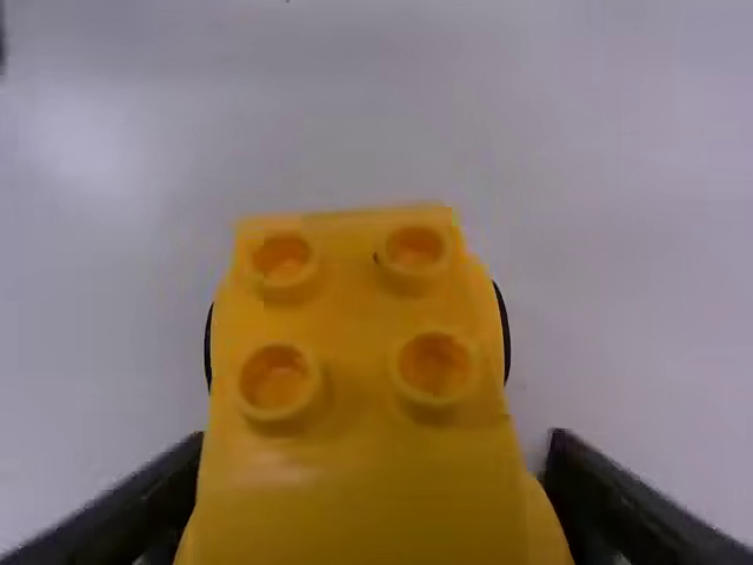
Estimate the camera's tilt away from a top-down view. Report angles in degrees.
38
